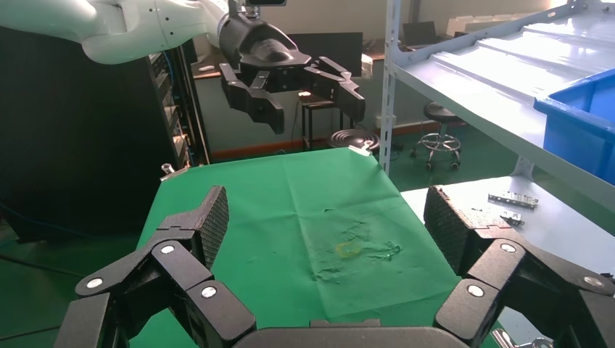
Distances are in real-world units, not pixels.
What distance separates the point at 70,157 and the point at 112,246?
1.873 feet

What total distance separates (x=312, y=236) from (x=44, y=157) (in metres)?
1.69

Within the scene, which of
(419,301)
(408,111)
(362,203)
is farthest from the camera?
(408,111)

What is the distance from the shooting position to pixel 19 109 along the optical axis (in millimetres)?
1477

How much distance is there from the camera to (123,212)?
1845 millimetres

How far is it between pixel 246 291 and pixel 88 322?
495 millimetres

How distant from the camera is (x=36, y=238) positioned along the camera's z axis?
182.3 centimetres

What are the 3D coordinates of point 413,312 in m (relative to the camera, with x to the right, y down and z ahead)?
(0.161, 0.210, 0.491)

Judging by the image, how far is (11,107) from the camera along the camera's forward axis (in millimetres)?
1469

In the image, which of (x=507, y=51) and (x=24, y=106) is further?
(x=24, y=106)

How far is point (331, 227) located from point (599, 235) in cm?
64.1

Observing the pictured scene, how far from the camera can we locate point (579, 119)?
29.5cm

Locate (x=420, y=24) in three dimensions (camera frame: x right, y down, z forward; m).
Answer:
(0.903, -1.243, 2.547)

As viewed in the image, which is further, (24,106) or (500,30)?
(24,106)

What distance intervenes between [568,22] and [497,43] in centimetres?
17.2

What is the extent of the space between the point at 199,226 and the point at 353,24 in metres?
2.65

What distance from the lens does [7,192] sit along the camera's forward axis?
166.0cm

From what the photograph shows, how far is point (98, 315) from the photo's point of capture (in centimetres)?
7.6

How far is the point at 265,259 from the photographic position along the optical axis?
597mm

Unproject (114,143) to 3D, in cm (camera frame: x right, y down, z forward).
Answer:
(-101.9, -17.6, 164.5)

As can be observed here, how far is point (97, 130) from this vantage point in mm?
1596

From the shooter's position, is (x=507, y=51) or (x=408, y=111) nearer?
(x=507, y=51)

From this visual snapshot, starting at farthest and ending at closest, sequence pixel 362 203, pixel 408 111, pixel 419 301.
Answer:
pixel 408 111
pixel 362 203
pixel 419 301
